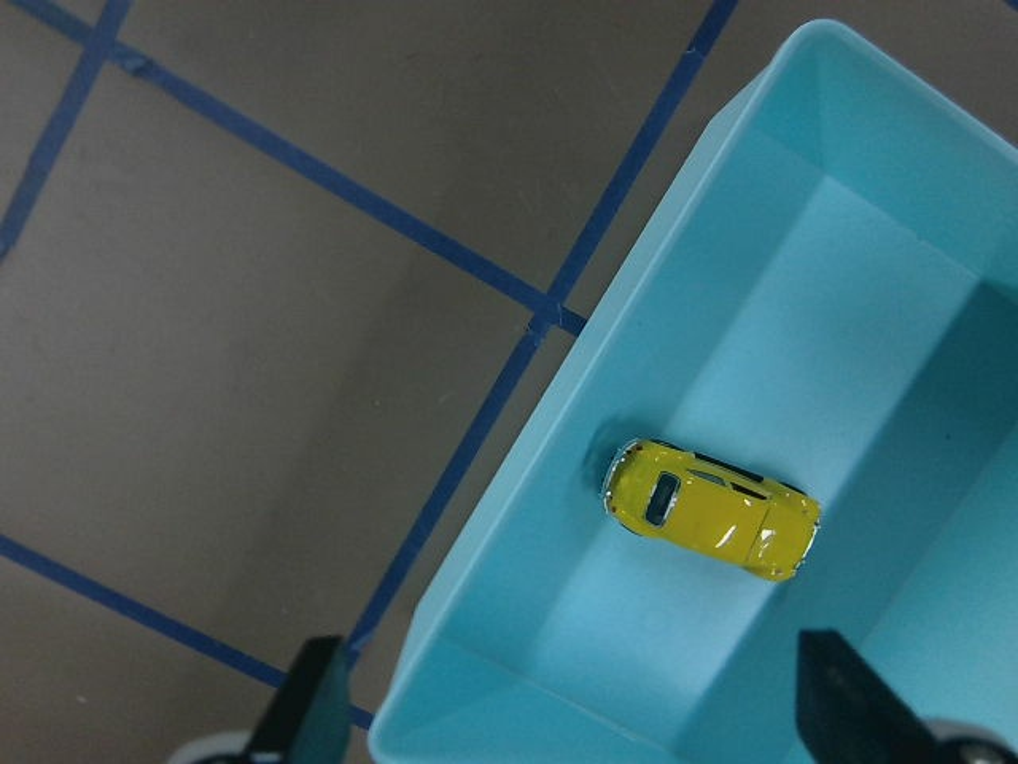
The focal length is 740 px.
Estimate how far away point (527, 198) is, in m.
0.35
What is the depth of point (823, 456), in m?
0.38
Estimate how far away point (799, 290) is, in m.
0.36
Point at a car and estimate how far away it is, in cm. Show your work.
Pixel: (743, 518)
Endpoints: (608, 472), (812, 543)
Apparent size = √((812 - 608)² + (543 - 472)²) = 216 px
Real size ≈ 10.7 cm
Distance from the camera = focal length · real size / apparent size = 740 · 10.7 / 216 = 36.7 cm
